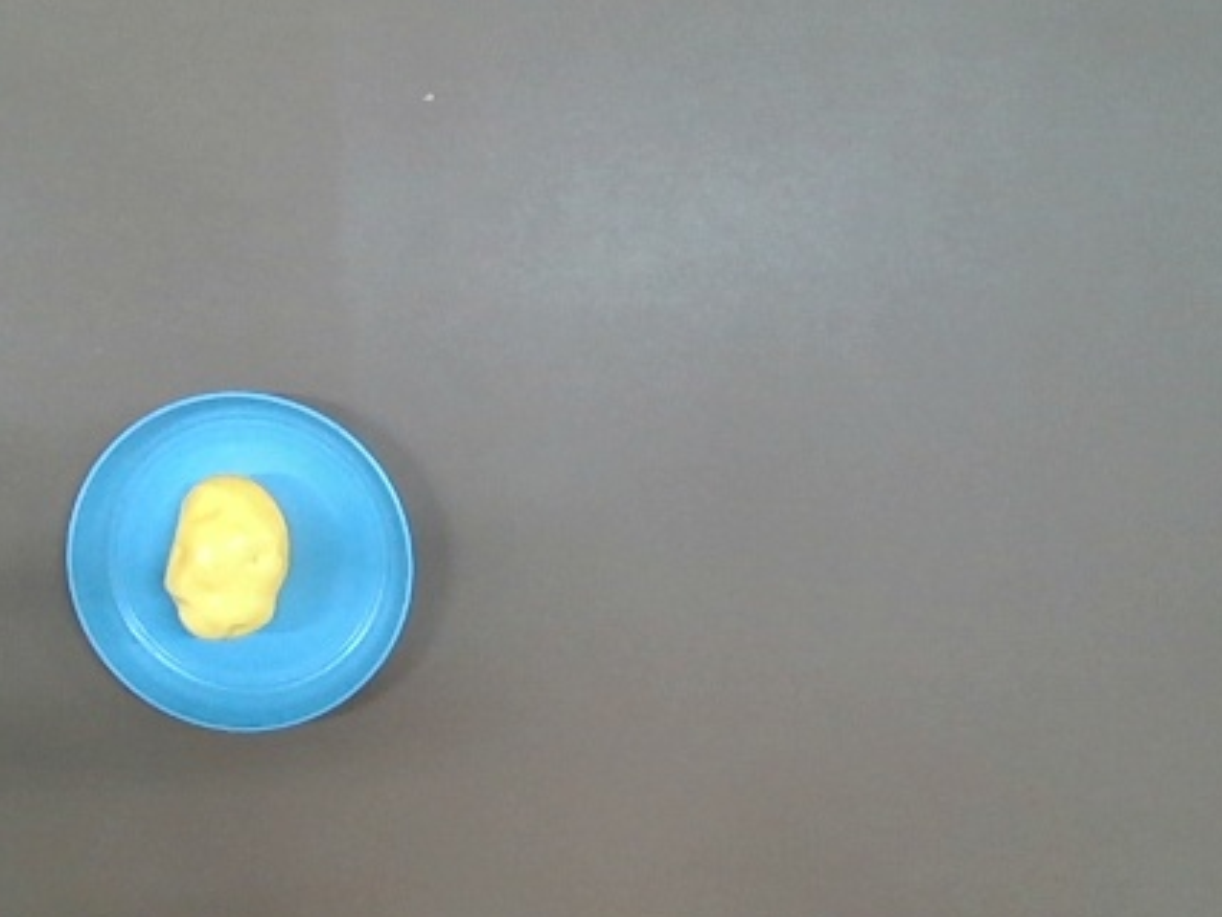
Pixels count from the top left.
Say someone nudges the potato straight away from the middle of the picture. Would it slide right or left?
Left.
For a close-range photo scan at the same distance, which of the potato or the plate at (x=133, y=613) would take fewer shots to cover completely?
The potato.
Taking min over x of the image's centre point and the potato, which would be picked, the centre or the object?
The object.
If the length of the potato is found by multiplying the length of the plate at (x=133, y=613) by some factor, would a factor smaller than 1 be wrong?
No.
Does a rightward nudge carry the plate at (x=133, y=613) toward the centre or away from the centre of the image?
Toward the centre.
